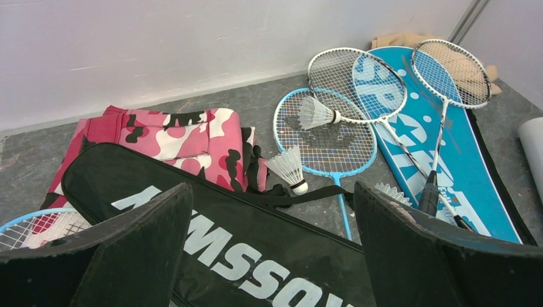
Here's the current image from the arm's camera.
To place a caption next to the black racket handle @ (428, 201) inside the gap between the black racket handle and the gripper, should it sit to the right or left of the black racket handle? left
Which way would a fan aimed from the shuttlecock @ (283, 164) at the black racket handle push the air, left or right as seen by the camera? right
